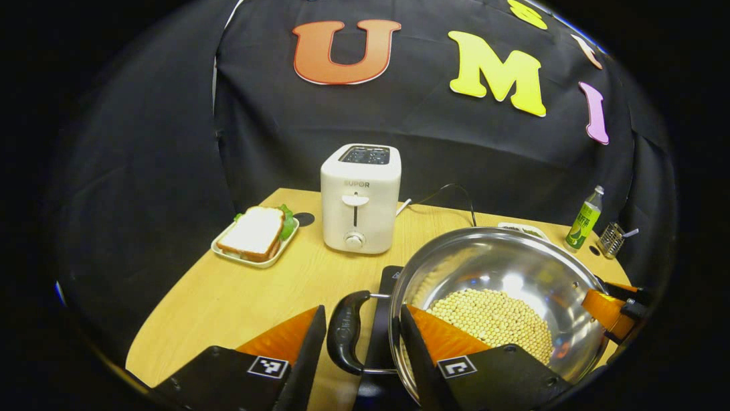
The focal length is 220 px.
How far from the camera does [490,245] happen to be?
21.7 centimetres

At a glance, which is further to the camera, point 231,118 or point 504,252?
point 231,118

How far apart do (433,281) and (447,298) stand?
1.10 inches

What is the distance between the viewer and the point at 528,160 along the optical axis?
0.570 m

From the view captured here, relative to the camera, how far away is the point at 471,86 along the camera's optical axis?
499 millimetres

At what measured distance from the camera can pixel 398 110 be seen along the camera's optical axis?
22.70 inches

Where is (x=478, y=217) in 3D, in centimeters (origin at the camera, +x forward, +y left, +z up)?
(61.9, -36.6, -4.1)

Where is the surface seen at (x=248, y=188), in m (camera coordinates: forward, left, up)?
(0.745, 0.452, 0.081)

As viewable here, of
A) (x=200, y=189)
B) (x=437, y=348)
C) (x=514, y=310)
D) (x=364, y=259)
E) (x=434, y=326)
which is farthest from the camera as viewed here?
(x=200, y=189)

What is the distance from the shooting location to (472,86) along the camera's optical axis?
49.8cm

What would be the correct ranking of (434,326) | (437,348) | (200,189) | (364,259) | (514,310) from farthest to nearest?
(200,189)
(364,259)
(514,310)
(434,326)
(437,348)

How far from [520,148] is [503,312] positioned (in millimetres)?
650

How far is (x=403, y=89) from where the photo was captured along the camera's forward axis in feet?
1.769

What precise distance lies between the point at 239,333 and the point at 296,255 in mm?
222

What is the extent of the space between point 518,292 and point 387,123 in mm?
585

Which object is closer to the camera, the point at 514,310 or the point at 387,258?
the point at 514,310

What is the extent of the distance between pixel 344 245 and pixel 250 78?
0.674 metres

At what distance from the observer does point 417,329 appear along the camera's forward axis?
0.317 ft

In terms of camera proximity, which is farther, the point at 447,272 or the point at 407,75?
the point at 407,75

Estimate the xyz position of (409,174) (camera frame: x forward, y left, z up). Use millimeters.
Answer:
(673, -142, 115)

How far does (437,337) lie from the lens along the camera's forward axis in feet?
0.289

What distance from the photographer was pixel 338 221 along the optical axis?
0.403 meters

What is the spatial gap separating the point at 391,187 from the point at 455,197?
16.79 inches
